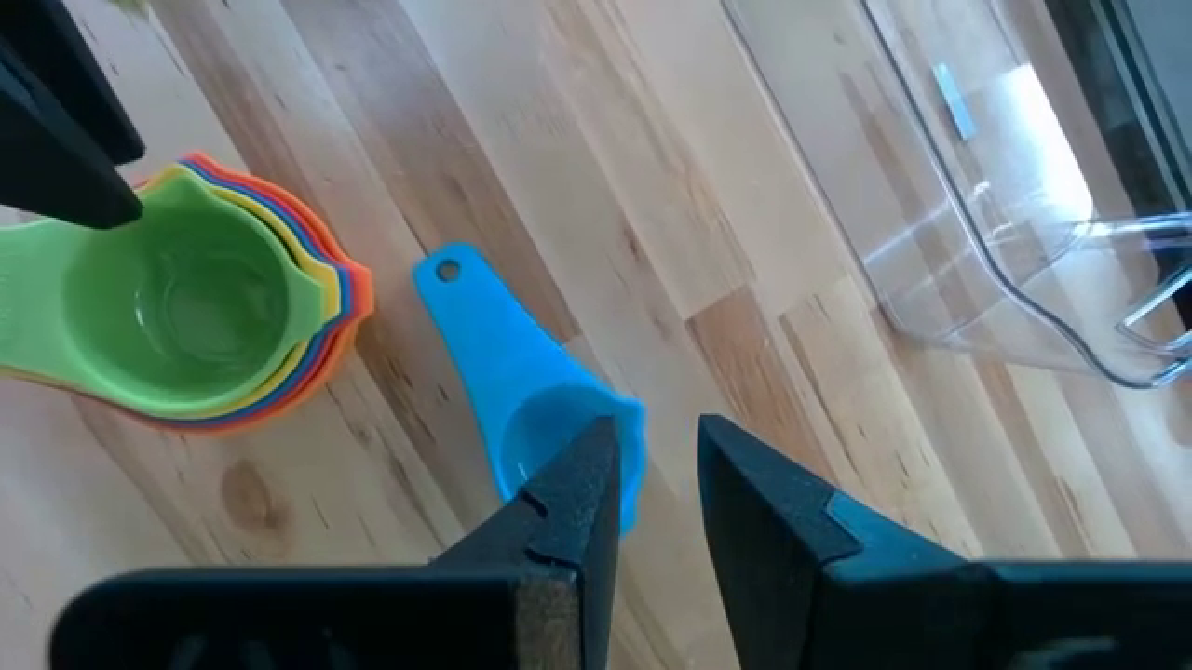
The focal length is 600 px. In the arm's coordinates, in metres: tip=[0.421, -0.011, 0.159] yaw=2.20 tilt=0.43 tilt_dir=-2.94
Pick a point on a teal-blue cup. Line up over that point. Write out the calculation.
Teal-blue cup: pixel (542, 399)
Where the gripper would land: (572, 392)
Gap right in the picture ≈ -0.012 m
Gap up in the picture ≈ -0.003 m
Picture right, in the arm's axes = (cos(yaw), sin(yaw)) = (cos(2.20), sin(2.20)) = (-0.589, 0.808)
Picture up, in the arm's axes = (-sin(yaw), cos(yaw)) = (-0.808, -0.589)
Move = gap right × picture right + gap up × picture up = -0.012 × (-0.589, 0.808) + (-0.003) × (-0.808, -0.589) = (0.009, -0.008) m
Target = tip + move = (0.421, -0.011) + (0.009, -0.008) = (0.430, -0.019) m
Length of the move = √(0.009² + (-0.008)²) = 0.012 m
Lined up before the move (within 0.02 m)? 0.012 < 0.02, so yes
